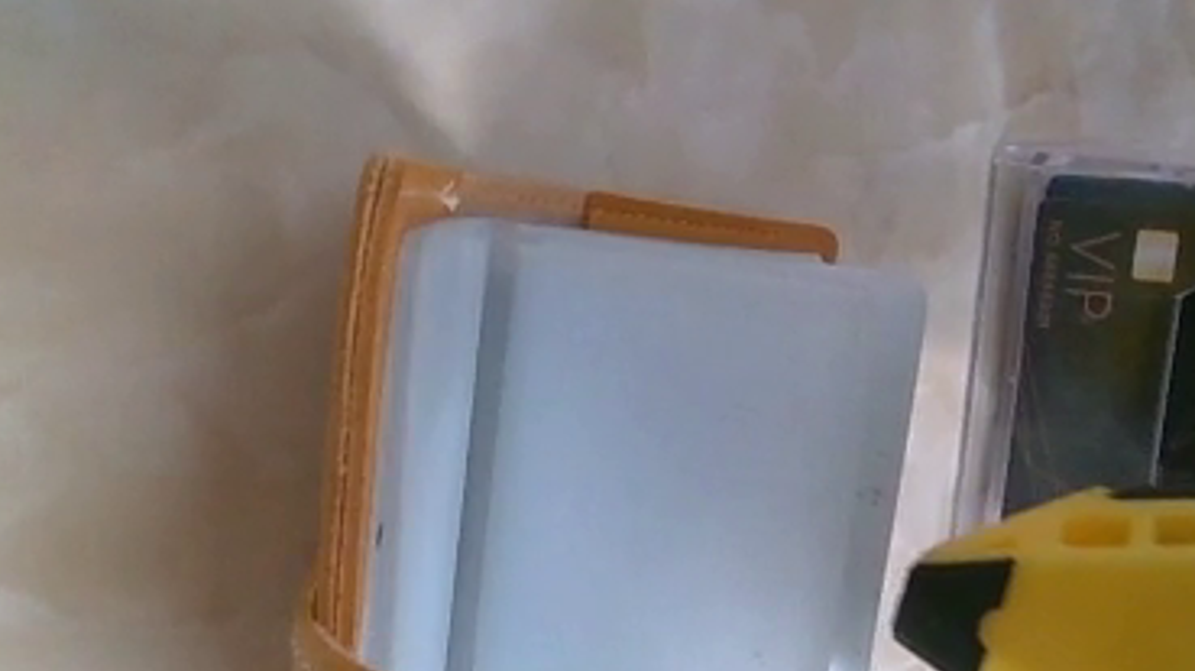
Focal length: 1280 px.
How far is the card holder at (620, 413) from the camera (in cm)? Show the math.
Actual size ≈ 7.4 cm
Opposite edges: (320, 527), (871, 612)
Size in pixels = √((871 − 320)² + (612 − 527)²) = 558 px
Depth = focal length × actual size / size in pixels = 1280 × 7.4 / 558 = 17.0 cm
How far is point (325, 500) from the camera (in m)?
0.17
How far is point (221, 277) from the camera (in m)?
0.16
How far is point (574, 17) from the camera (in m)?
0.19
